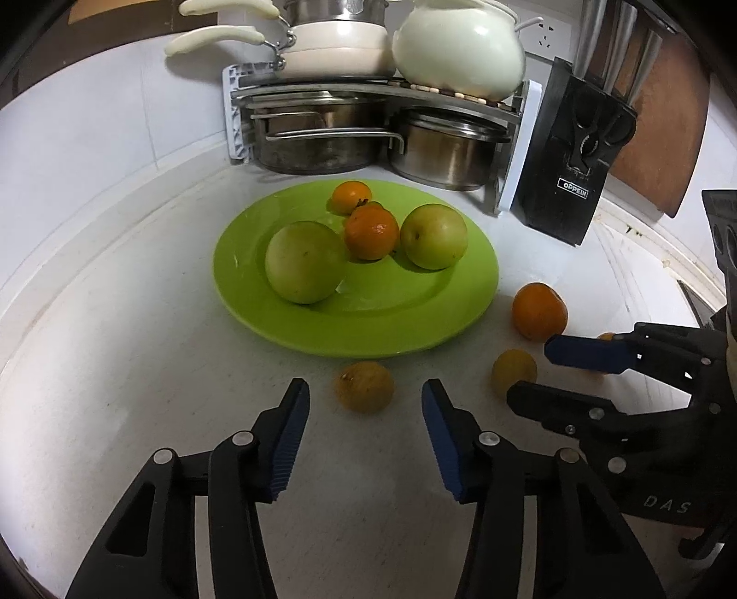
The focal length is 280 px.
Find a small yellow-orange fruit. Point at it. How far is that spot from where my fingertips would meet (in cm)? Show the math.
Where the fingertips would meet: pixel (364, 387), depth ~ 13.1 cm
Small yellow-orange fruit: pixel (364, 386), depth ~ 12.6 cm
Forward = object depth - fingertip depth = 12.6 - 13.1 = -0.5 cm
Right of the fingertips ~ 0.0 cm
Down from the fingertips ~ -0.2 cm
Total distance = sqrt(forward**2 + right**2 + down**2) = sqrt((-0.5)**2 + 0.0**2 + (-0.2)**2) = 0.5 cm
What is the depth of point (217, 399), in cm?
13.6
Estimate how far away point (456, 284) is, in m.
0.190
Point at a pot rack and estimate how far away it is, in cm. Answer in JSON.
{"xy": [368, 87], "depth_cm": 23.4}
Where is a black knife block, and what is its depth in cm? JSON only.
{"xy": [575, 161], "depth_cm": 21.7}
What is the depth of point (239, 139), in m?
0.342
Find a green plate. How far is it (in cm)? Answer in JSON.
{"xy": [414, 322], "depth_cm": 16.2}
